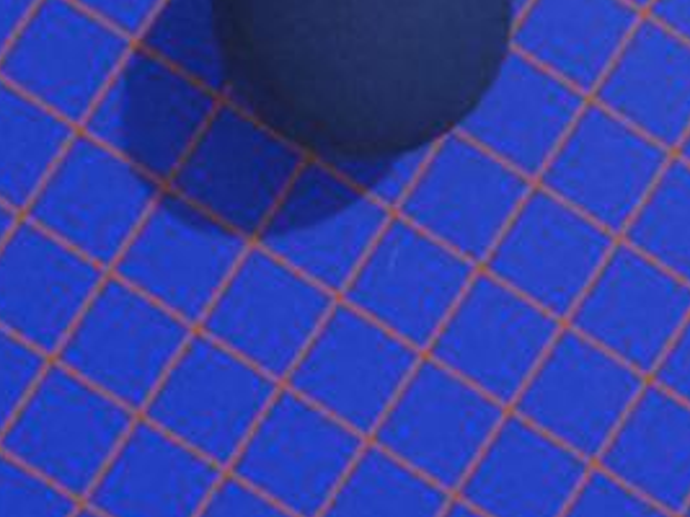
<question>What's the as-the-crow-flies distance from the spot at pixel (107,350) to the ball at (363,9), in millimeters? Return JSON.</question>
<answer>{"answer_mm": 68}</answer>
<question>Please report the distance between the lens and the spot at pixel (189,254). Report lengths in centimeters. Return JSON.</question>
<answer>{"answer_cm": 21.2}</answer>
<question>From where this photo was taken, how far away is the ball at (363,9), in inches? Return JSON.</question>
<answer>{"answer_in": 6.8}</answer>
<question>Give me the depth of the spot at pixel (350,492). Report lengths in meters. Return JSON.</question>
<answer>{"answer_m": 0.213}</answer>
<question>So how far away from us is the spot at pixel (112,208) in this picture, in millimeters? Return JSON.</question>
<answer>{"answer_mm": 211}</answer>
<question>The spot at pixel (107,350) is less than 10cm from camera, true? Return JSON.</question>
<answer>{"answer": false}</answer>
